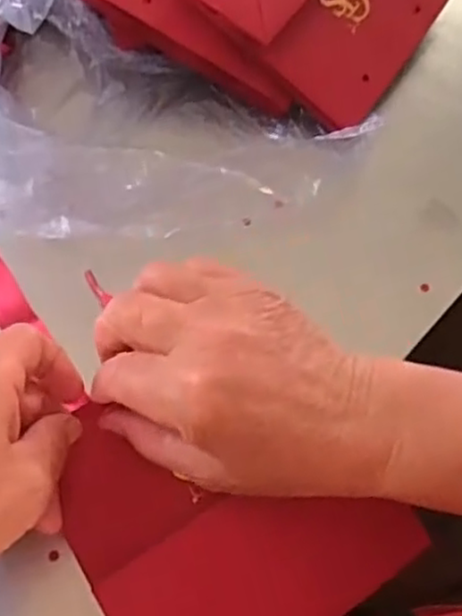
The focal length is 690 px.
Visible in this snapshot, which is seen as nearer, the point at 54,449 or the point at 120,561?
the point at 54,449

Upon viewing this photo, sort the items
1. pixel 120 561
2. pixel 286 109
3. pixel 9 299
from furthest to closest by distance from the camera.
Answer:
pixel 286 109 > pixel 9 299 > pixel 120 561

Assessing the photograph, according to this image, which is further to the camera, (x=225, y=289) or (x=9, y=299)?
(x=9, y=299)

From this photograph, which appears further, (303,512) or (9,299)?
(9,299)

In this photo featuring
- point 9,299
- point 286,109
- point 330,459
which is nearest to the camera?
point 330,459

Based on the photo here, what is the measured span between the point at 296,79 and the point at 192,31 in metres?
0.068

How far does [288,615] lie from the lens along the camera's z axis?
12.48 inches

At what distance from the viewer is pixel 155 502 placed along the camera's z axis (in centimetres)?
32.6

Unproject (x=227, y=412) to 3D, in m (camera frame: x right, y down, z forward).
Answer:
(-0.001, 0.039, 0.262)

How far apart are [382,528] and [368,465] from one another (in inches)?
2.86

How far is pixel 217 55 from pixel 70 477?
250mm

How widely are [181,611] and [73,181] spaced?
22.9 cm

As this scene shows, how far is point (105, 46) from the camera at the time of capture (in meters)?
0.409

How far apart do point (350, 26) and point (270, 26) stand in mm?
63

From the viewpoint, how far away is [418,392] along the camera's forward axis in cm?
28.2

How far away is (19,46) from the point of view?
17.29 inches

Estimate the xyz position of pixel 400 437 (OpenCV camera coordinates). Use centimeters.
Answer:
(6.5, 5.0, 27.4)

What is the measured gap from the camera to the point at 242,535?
0.326 m

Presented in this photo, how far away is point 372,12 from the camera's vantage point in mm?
424

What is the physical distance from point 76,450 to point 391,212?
0.726 ft

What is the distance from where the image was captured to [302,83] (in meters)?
0.406

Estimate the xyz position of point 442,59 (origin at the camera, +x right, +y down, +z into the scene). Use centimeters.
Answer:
(14.0, -16.4, 45.2)

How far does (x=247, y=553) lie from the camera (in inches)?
12.77
